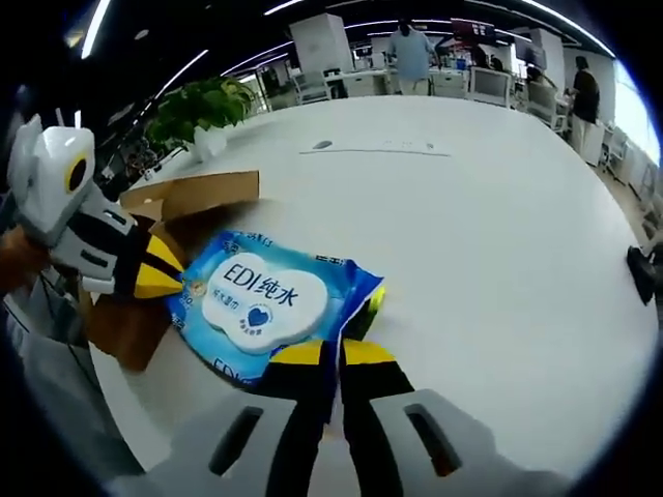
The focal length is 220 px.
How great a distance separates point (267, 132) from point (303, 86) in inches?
109.45

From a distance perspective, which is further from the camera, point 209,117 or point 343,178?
point 209,117

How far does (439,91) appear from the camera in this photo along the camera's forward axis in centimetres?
188.5

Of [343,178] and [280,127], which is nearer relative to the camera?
[343,178]

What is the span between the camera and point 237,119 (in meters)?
0.589

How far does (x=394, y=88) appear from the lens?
85.43 inches

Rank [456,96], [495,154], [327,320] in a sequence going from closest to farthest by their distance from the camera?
[327,320]
[495,154]
[456,96]

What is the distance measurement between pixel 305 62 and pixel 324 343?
5.826m

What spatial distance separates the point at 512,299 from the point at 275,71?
250.58 inches

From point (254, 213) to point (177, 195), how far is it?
12.8 cm

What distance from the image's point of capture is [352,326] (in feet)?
0.426

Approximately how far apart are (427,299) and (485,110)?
0.737m

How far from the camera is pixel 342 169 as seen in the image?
0.326 meters

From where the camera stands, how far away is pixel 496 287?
146mm

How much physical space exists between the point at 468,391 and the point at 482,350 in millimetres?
33

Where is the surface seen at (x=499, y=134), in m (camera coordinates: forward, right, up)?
(0.348, 0.390, 0.258)

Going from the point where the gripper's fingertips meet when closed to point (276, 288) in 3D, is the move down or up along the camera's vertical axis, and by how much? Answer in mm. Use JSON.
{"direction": "up", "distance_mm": 24}

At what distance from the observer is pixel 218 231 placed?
28.5cm

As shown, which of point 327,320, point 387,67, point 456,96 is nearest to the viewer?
point 327,320

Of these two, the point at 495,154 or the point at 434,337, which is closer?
the point at 434,337

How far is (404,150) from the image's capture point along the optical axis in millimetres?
334

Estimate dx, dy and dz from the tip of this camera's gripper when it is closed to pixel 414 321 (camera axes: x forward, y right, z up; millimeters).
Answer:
(21, 50, -2)

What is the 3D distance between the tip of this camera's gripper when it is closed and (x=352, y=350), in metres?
0.037

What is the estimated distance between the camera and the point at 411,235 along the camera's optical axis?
0.206 meters

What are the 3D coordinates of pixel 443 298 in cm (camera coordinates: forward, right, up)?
(15.5, 8.9, -4.3)

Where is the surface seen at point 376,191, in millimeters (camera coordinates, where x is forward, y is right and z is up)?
(268, 56, 68)

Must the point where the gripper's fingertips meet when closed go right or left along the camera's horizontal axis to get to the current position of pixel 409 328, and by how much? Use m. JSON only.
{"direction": "right", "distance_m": 0.046}
